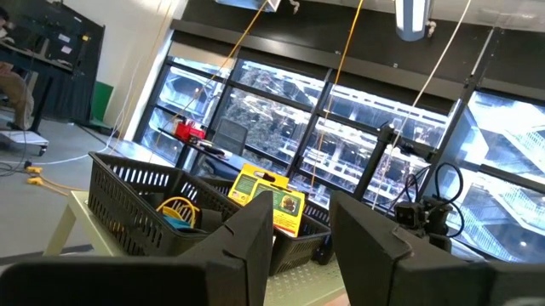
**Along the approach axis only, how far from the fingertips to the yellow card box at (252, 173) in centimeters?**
26.5

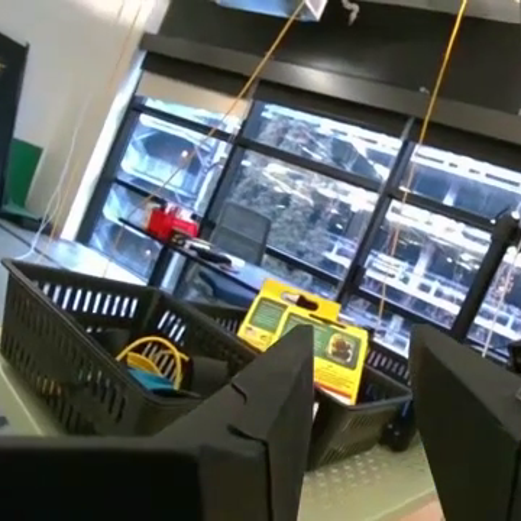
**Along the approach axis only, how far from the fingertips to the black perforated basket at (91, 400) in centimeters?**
7.5

